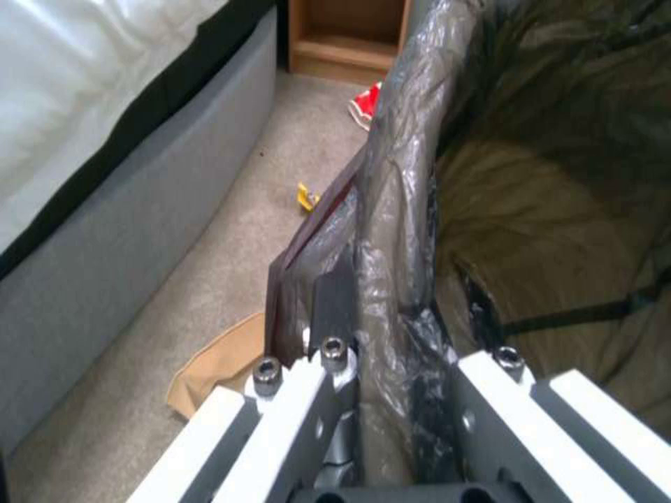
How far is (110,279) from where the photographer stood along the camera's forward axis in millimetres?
451

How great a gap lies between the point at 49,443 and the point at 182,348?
0.174m

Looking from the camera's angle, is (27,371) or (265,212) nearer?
(27,371)

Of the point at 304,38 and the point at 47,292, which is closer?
the point at 47,292

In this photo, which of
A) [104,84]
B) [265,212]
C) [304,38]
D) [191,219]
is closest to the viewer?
[104,84]

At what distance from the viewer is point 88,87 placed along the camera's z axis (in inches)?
12.42

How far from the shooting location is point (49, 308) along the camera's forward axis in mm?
373

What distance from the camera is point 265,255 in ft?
2.227

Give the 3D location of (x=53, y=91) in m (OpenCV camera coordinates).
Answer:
(-0.231, -0.101, 0.278)

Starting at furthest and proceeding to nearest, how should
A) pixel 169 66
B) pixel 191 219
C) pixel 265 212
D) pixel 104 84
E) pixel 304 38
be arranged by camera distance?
1. pixel 304 38
2. pixel 265 212
3. pixel 191 219
4. pixel 169 66
5. pixel 104 84

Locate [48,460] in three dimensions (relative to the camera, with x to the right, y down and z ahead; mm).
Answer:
(-344, 186, 407)

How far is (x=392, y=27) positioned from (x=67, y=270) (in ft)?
4.129

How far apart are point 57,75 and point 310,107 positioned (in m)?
0.850

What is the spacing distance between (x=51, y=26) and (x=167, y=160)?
0.823 ft

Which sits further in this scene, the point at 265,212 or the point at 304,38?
the point at 304,38

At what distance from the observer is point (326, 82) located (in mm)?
1205

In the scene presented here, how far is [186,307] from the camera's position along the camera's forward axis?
0.580 m

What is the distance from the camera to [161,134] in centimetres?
50.8

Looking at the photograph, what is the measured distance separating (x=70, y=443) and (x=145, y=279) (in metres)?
0.186

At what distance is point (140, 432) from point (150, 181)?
25.6 centimetres

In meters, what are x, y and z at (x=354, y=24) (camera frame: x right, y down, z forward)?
(0.078, -0.682, 1.348)

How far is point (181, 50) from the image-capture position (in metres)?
0.481

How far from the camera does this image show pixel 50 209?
341 millimetres
